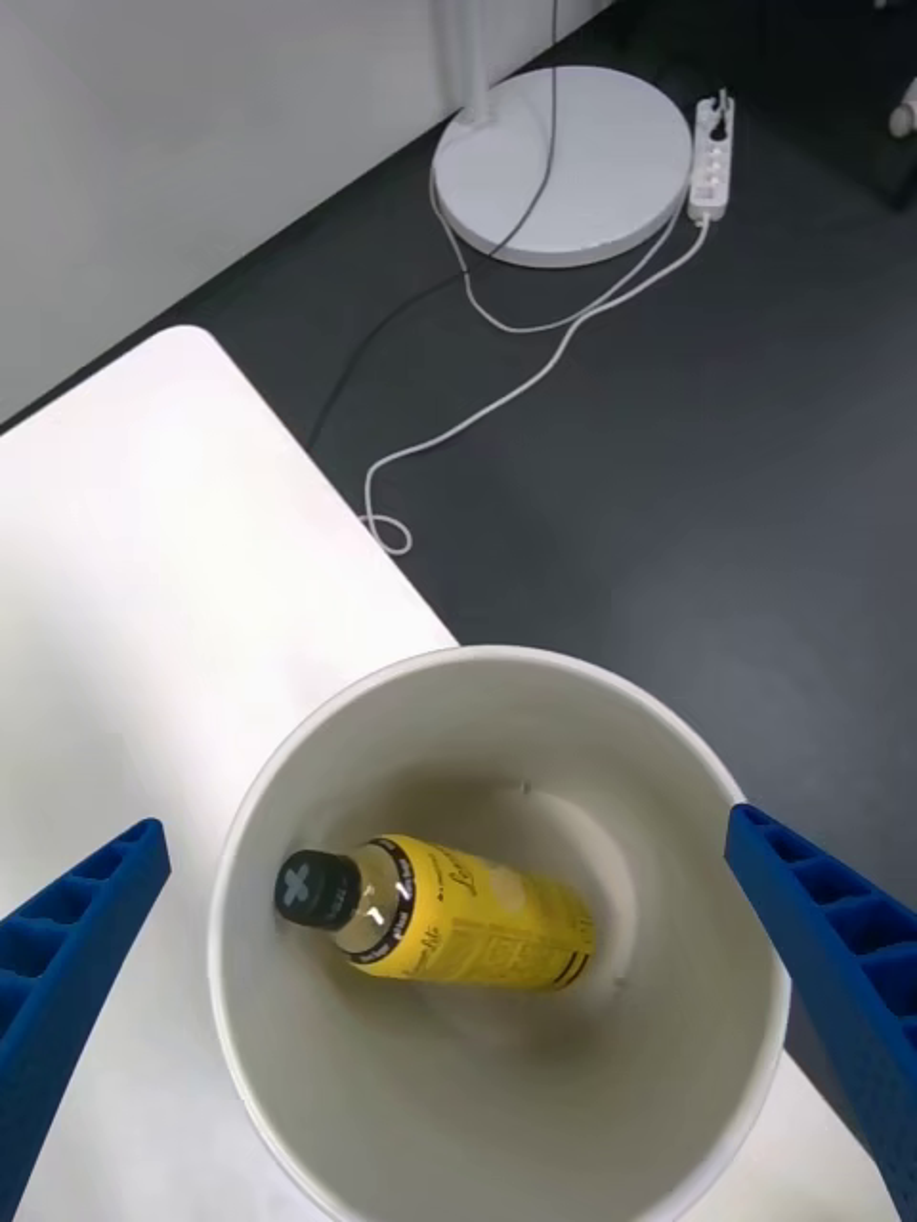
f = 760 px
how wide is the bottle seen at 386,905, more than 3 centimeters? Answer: Yes.
